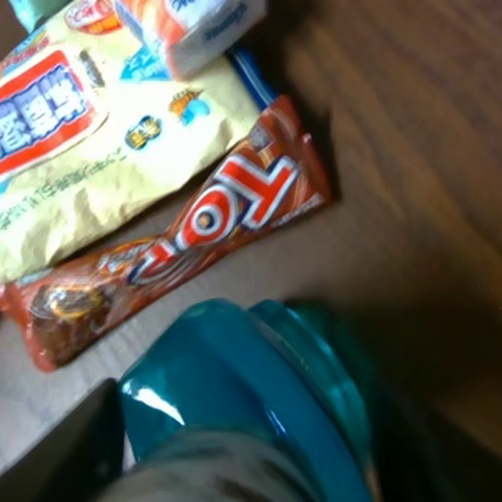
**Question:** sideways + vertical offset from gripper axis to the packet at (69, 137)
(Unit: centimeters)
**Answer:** 8 centimeters left, 3 centimeters up.

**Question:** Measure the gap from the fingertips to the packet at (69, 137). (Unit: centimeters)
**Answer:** Roughly 17 centimeters.

